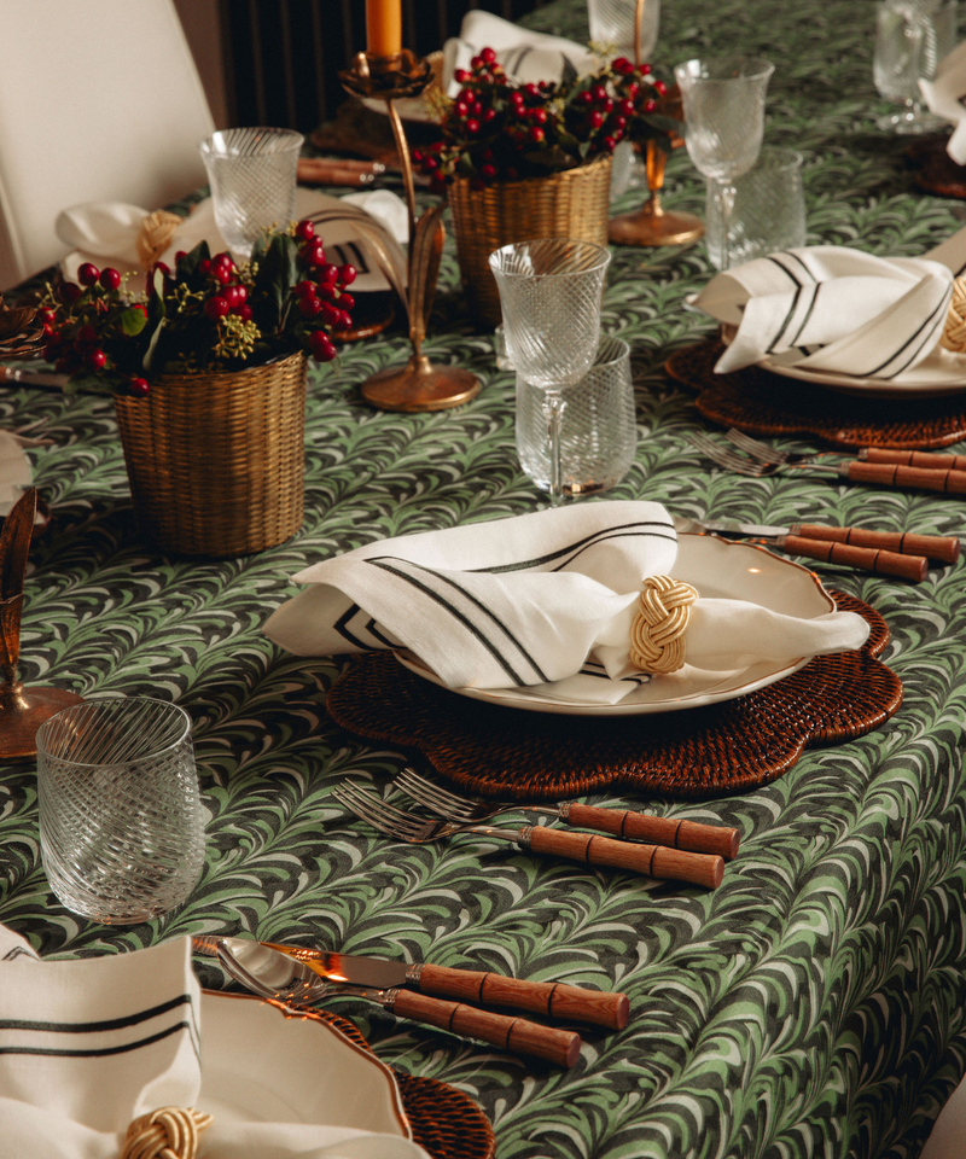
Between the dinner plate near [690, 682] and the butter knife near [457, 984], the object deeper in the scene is the dinner plate.
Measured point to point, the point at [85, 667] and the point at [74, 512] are 24 centimeters apart.
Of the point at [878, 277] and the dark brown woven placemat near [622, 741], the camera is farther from the point at [878, 277].
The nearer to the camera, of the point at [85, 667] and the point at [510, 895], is the point at [510, 895].
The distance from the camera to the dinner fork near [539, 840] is 111 centimeters.
